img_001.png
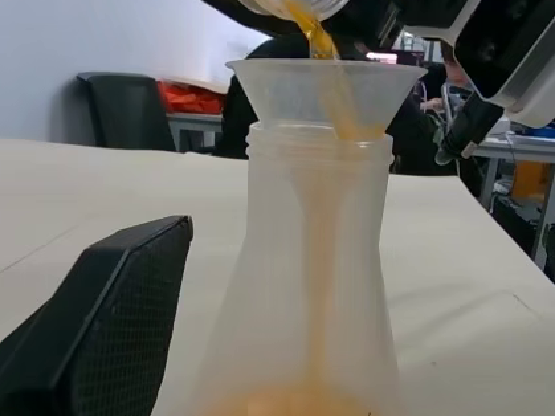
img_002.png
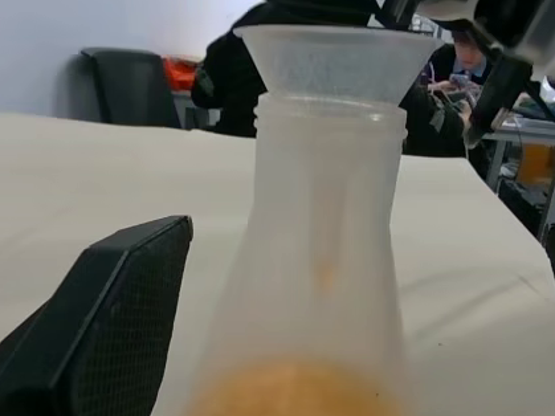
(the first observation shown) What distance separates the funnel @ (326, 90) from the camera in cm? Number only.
12.9
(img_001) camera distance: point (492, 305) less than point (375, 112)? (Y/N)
N
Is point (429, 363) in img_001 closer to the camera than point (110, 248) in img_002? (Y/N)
N
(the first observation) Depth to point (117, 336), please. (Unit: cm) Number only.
6.8
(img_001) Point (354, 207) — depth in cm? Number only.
14.4
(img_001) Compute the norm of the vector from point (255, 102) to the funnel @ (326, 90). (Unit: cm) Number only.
2.2
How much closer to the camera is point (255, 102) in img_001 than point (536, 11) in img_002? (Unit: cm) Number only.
3.5
